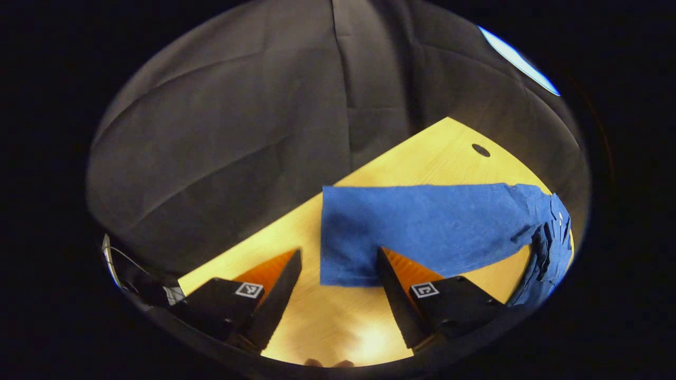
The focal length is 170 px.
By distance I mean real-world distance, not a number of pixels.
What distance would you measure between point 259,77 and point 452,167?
19.36 inches

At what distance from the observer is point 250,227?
51.8 centimetres

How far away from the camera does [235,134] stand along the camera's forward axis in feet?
1.173

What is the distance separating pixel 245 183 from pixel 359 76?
519 mm

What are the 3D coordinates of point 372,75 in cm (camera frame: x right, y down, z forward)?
(11.0, -42.8, 40.0)

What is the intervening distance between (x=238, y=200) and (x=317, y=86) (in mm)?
456

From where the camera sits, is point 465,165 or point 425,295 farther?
point 465,165

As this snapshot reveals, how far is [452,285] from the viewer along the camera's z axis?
6.6cm

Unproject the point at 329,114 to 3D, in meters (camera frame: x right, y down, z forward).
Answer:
(-0.024, -0.282, 0.472)

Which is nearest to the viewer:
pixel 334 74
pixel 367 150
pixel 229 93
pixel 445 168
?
pixel 445 168

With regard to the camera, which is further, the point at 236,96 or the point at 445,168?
the point at 236,96

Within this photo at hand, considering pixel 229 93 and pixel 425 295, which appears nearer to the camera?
pixel 425 295

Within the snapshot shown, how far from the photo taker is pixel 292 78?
35.2 cm

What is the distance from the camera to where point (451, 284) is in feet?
0.219

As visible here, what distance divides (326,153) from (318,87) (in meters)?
0.248

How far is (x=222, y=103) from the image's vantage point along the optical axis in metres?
0.288

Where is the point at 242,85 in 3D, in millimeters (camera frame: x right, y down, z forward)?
(-240, -313, 287)

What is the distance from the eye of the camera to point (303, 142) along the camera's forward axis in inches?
19.05

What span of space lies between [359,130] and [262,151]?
33.2 centimetres

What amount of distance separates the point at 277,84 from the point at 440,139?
0.427 meters

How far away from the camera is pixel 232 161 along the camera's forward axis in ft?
1.274

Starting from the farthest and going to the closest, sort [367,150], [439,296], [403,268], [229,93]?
1. [367,150]
2. [229,93]
3. [403,268]
4. [439,296]

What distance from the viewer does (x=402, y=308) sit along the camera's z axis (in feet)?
0.236
